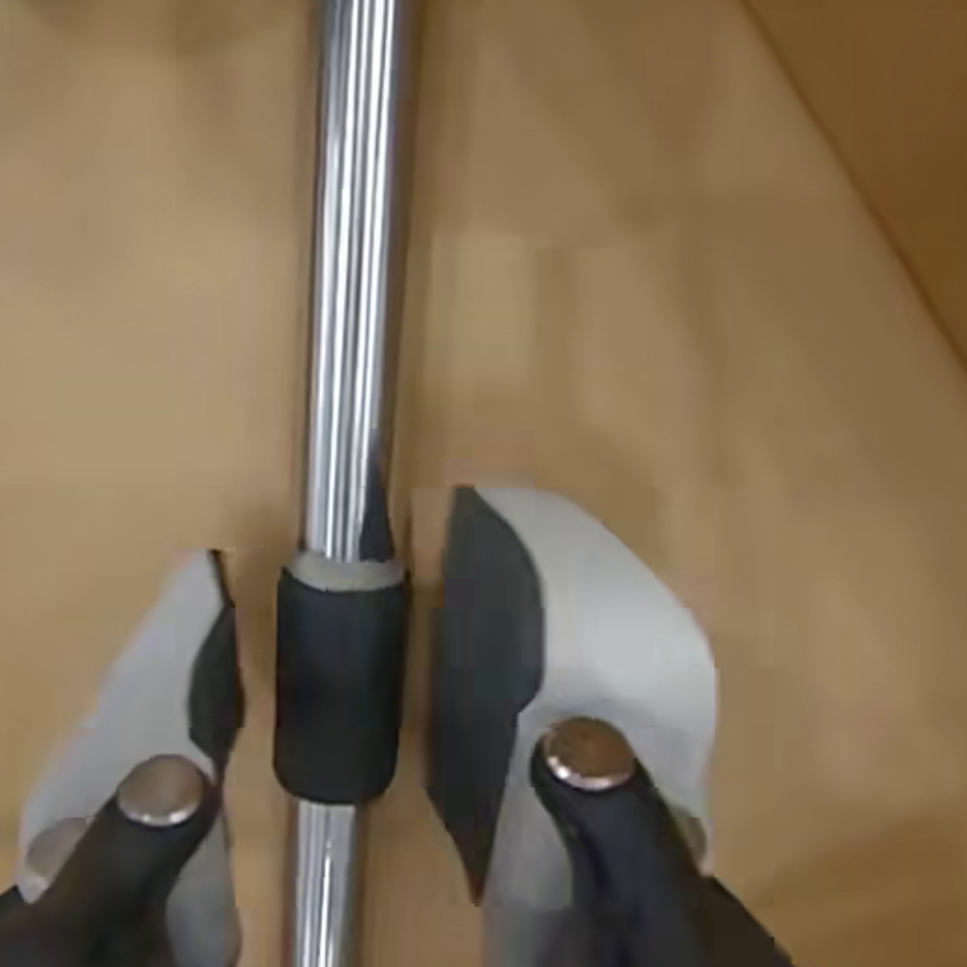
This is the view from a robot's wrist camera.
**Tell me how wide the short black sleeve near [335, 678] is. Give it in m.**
~0.018 metres

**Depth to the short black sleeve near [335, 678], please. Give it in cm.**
~12.3 centimetres

